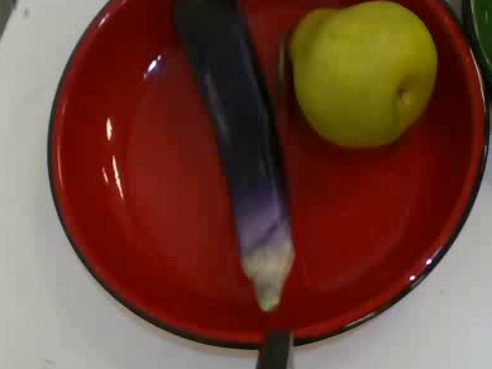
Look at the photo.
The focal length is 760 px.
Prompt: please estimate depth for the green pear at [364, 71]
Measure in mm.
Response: 378

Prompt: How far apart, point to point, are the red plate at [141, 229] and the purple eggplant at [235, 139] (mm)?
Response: 82

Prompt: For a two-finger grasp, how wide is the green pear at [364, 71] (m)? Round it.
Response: 0.08

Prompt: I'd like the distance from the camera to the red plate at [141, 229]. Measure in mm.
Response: 443

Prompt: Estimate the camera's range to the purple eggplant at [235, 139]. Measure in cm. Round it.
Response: 41

